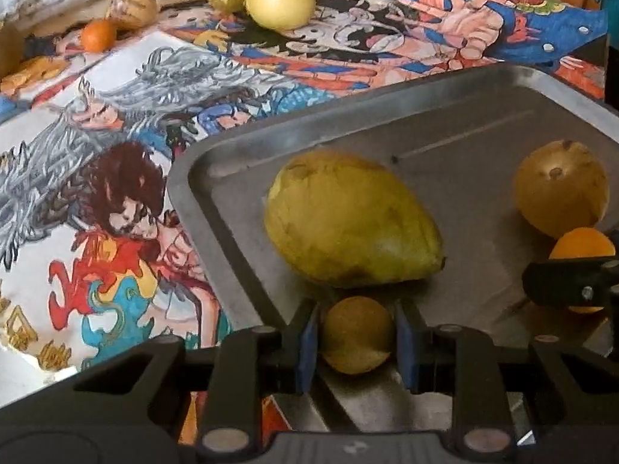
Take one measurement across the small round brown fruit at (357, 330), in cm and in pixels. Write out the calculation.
True span ≈ 2.8 cm
Endpoints: (357, 295), (357, 376)
Apparent span = 376 − 295 = 81 px
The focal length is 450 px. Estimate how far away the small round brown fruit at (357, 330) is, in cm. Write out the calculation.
Depth = focal length × true span ÷ apparent span = 450 × 2.8 ÷ 81 = 15.6 cm
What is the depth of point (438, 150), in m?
0.266
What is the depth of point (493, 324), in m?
0.179
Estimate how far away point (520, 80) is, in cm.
33.9
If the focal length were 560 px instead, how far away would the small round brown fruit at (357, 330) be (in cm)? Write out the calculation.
Depth = focal length × true span ÷ apparent span = 560 × 2.8 ÷ 81 = 19.4 cm
